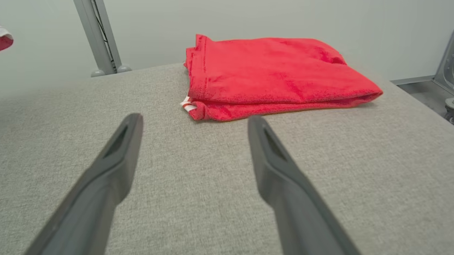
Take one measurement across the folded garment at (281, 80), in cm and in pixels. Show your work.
True span ≈ 20.0 cm
Edge pixels: (188, 77), (375, 84)
Span in pixels = √((375 − 188)² + (84 − 77)²) = 187 px
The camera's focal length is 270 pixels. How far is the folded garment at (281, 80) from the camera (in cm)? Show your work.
Depth = focal length × true span ÷ span in pixels = 270 × 20.0 ÷ 187 = 28.9 cm
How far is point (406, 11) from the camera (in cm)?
69.4
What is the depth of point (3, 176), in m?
0.245
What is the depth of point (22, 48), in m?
0.640
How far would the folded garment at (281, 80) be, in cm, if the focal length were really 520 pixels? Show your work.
Depth = focal length × true span ÷ span in pixels = 520 × 20.0 ÷ 187 = 55.6 cm
